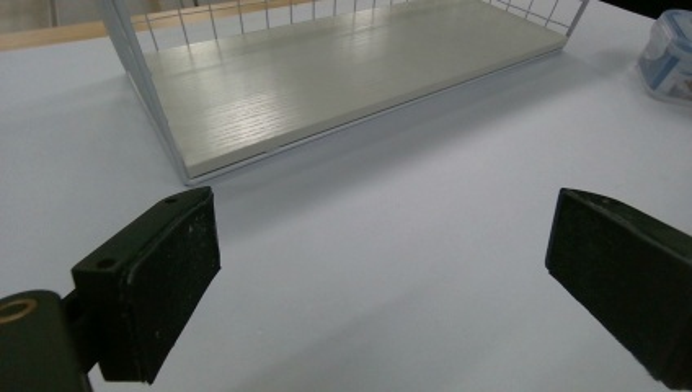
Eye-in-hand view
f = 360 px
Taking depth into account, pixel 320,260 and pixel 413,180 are 84 mm apart.
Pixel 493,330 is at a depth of 164 mm.
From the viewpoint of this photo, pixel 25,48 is 312 mm away.
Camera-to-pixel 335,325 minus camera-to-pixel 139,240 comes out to 92 mm.
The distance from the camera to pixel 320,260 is 183 mm.
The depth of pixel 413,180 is 227 mm.
